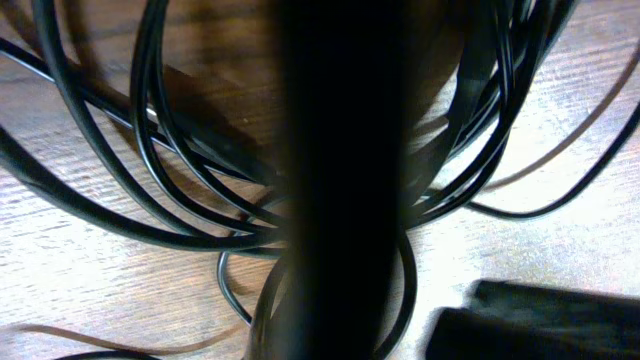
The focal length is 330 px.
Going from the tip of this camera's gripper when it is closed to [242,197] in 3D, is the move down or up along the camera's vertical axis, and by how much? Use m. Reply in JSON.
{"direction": "up", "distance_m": 0.028}

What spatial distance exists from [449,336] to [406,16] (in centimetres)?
8.1

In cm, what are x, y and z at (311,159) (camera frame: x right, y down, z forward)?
(-0.3, -0.7, 10.9)

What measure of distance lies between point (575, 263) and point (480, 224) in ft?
0.271

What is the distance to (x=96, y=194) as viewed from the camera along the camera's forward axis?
102mm

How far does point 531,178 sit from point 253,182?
0.113 m

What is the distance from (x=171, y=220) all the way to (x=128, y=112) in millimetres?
38

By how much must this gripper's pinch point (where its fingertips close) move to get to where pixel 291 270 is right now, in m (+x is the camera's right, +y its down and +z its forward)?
(-0.011, 0.004, 0.041)

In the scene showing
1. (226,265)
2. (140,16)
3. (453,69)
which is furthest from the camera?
(226,265)

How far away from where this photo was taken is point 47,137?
0.089 metres

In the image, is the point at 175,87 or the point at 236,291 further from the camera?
the point at 236,291

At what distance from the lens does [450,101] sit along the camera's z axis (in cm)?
10.7

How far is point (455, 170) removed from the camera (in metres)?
0.126

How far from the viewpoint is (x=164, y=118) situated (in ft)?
0.293

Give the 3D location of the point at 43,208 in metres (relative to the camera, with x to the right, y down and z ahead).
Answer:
(-0.087, 0.009, 0.101)

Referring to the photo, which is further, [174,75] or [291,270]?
[291,270]

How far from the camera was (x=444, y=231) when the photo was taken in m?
0.142

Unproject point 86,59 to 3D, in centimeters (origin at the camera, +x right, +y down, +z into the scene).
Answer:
(-5.9, -3.0, 8.1)

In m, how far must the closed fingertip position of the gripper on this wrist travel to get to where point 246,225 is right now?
0.039

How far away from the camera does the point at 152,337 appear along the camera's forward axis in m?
0.146

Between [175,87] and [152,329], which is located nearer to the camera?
[175,87]

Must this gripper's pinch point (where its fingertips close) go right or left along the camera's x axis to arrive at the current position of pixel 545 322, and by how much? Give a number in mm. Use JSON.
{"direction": "right", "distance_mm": 56}

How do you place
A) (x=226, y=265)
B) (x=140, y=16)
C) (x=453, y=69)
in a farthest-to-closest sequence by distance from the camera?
(x=226, y=265) → (x=453, y=69) → (x=140, y=16)

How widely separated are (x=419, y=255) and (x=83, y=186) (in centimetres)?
13.2

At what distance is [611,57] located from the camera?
10.8 cm

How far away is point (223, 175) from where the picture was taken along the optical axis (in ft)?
0.349

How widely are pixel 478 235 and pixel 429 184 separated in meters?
0.046
